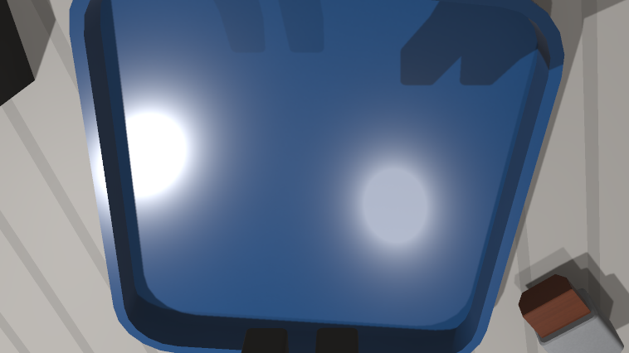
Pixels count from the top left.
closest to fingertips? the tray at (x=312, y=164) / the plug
The tray
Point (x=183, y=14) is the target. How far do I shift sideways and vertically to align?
Left by 3.6 centimetres / up by 6.1 centimetres
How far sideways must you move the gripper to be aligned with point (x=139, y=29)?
Left by 4.9 centimetres
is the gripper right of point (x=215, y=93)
Yes
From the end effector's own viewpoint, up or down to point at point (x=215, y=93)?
Up
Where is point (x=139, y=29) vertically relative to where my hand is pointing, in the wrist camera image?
Up by 5.7 centimetres
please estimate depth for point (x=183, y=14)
About 16.3 centimetres
